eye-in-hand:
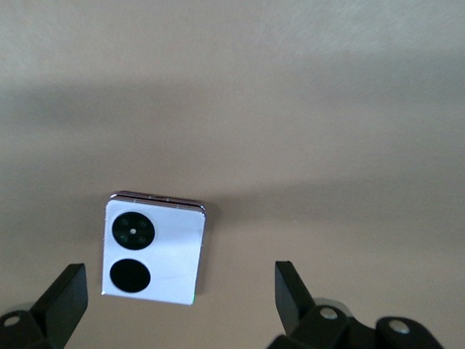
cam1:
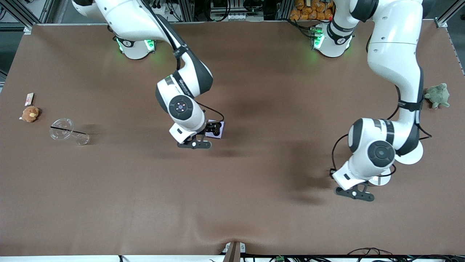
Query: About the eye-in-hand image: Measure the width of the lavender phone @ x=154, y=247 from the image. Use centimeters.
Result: 7.3
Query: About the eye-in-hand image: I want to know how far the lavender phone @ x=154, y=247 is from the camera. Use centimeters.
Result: 23.7
